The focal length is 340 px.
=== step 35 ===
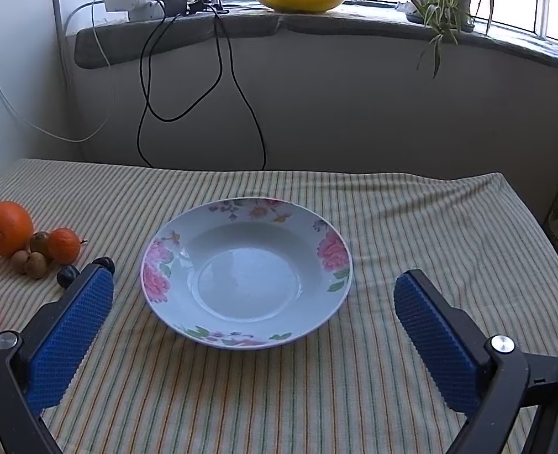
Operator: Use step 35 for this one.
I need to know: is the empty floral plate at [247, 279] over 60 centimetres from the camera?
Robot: no
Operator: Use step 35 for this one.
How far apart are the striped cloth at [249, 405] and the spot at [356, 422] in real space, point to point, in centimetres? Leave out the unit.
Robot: 7.3
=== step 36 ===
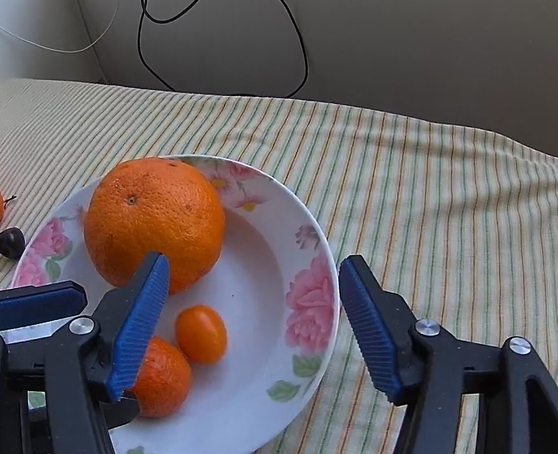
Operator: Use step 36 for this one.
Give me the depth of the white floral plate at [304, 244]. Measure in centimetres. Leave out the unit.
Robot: 16.4
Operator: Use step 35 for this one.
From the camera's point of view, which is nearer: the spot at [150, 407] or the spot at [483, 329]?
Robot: spot at [150, 407]
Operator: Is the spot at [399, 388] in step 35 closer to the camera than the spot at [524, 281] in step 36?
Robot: no
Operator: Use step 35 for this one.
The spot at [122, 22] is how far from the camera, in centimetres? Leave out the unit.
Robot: 52.2
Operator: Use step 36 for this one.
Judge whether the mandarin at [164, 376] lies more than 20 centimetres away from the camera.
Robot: no
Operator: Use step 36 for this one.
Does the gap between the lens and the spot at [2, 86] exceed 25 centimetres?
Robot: yes
